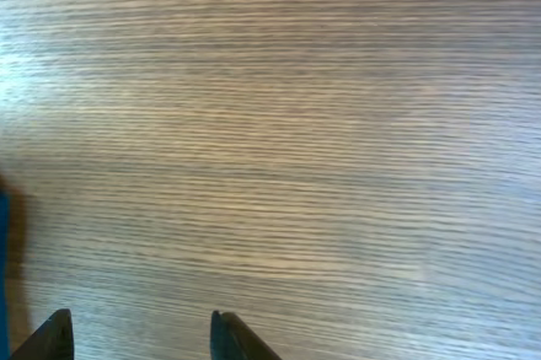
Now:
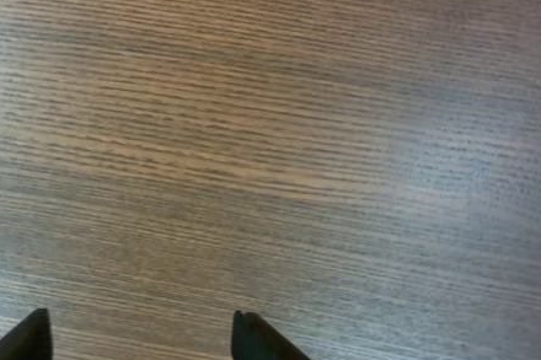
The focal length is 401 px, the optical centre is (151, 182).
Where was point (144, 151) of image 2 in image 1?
[133, 247]
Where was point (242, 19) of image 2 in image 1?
[196, 137]
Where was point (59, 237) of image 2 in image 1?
[79, 315]
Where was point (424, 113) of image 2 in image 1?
[369, 199]
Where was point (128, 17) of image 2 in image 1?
[106, 146]
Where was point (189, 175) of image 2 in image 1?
[172, 263]
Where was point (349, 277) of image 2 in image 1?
[323, 340]
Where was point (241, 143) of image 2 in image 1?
[210, 235]
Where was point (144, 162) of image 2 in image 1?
[135, 255]
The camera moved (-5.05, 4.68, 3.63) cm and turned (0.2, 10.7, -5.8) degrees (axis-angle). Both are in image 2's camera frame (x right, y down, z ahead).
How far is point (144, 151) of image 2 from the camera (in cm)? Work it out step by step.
Match in image 1: (133, 247)
Lens distortion: small
With the camera's turn undone = (133, 247) rotated by (-0.2, -10.7, 5.8) degrees = (50, 244)
Disparity in x = 50 - 144 = -94 px
Pixels from centre = 50 - 151 = -101 px
Depth = (focal length · move right - pixels from centre · move ahead) / disparity = (401 · (-5.05) - (-101) · 3.63) / (-94) = (-2025.05 - (-366.63)) / (-94) = -1658.42 / (-94) = 17.6 cm
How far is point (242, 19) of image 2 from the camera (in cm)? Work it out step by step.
Match in image 1: (196, 137)
Lens distortion: small
With the camera's turn undone = (196, 137) rotated by (-0.2, -10.7, 5.8) degrees = (125, 140)
Disparity in y = 140 - 19 = 121 px
Pixels from centre = 140 - 182 = -42 px
Depth = (focal length · move down - pixels from centre · move ahead) / disparity = (401 · 4.68 - (-42) · 3.63) / 121 = (1876.68 - (-152.46)) / 121 = 2029.14 / 121 = 16.8 cm
